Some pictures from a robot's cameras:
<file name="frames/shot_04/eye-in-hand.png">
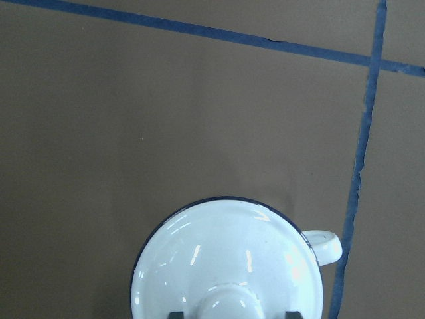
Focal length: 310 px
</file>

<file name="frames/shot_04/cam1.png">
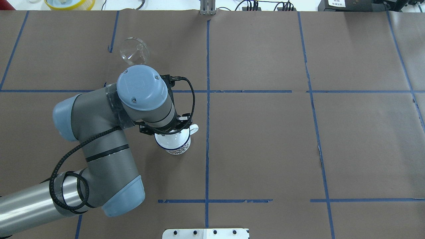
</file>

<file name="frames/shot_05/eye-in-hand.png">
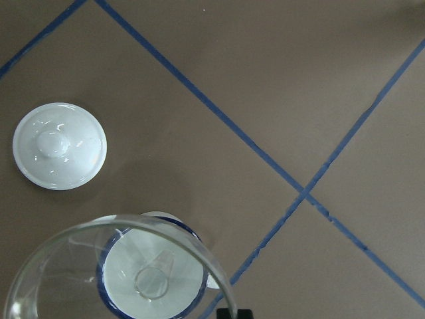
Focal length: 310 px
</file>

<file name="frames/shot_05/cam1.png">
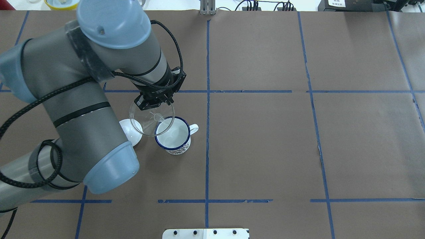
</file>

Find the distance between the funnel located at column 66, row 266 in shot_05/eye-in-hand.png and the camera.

22.9 cm.

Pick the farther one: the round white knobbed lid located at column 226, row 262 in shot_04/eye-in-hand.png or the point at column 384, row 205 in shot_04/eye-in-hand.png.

The point at column 384, row 205 in shot_04/eye-in-hand.png.

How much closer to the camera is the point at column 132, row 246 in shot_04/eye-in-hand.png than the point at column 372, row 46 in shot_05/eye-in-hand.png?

20.3 cm.

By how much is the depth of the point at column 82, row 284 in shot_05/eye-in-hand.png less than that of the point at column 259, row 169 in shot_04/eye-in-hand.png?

4.8 cm.

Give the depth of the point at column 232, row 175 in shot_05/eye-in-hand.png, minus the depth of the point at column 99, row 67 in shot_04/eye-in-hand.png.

14.7 cm.

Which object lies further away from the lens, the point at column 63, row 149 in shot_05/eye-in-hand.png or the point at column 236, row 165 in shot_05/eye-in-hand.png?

The point at column 236, row 165 in shot_05/eye-in-hand.png.

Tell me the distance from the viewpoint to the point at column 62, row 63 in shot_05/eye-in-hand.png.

39.8 cm.

